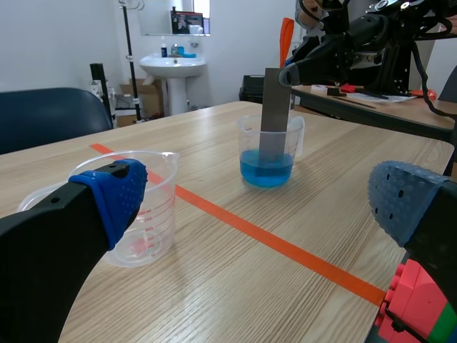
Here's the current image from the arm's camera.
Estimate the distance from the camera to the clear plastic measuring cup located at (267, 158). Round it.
0.38 m
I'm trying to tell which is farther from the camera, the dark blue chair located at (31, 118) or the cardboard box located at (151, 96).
The cardboard box
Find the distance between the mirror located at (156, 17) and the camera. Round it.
2.45 m
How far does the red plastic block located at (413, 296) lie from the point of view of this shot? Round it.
0.20 m
